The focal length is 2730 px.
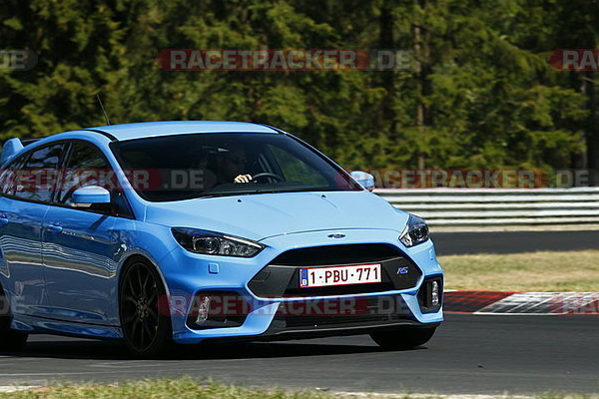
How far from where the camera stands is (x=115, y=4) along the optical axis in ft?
234

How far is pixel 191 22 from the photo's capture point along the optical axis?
7881cm

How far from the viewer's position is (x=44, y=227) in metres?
19.3

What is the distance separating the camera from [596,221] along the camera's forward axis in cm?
5706

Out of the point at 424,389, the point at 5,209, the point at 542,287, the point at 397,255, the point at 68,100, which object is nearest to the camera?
the point at 424,389

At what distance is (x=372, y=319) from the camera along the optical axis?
1699cm

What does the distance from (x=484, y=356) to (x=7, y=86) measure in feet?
179

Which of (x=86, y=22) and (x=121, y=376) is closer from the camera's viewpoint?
(x=121, y=376)

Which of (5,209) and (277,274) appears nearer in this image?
(277,274)

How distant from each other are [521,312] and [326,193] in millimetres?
7381

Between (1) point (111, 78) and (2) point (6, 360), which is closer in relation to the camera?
(2) point (6, 360)

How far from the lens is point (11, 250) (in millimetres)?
20270

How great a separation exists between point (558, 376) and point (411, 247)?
7.46ft

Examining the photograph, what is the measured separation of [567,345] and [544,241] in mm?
28254

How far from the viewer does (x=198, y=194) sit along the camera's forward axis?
58.4 ft

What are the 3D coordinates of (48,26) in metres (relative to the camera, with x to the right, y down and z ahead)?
(-6.44, -4.45, 70.17)

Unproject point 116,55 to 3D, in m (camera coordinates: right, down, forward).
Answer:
(-4.79, -3.77, 71.49)

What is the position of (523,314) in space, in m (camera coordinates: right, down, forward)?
(2.04, 1.05, 24.91)

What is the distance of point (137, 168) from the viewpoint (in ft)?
60.8

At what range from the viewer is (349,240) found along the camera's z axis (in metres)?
16.7

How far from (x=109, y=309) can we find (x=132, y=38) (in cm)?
6038

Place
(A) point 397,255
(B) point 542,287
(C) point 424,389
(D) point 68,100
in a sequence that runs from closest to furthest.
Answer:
(C) point 424,389, (A) point 397,255, (B) point 542,287, (D) point 68,100

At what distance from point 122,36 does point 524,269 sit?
37692mm
